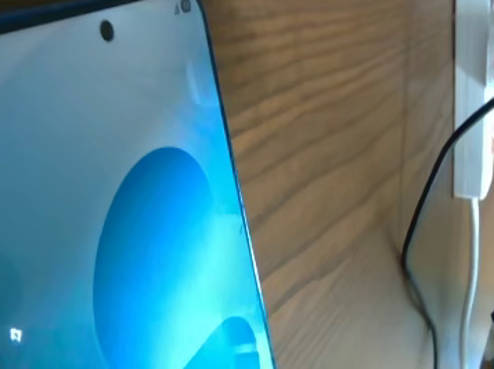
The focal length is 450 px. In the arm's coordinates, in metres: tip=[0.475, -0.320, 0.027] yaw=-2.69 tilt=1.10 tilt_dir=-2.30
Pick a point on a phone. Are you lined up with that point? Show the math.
Phone: at (60, 249)
Spot straight below the gripper: (197, 261)
Error right in the image ≈ -0.035 m
Error up in the image ≈ 0.016 m
Image right, in the arm's axes = (cos(yaw), sin(yaw)) = (cos(-2.69), sin(-2.69)) = (-0.900, -0.436)
Image up, in the arm's axes = (-sin(yaw), cos(yaw)) = (0.436, -0.900)
Move = error right × image right + error up × image up = -0.035 × (-0.900, -0.436) + 0.016 × (0.436, -0.900) = (0.038, 0.001) m
Target = tip + move = (0.475, -0.320) + (0.038, 0.001) = (0.513, -0.319) m
Length of the move = √(0.038² + 0.001²) = 0.038 m
Lined up (within 0.02 m)? 0.038 ≥ 0.02, so no
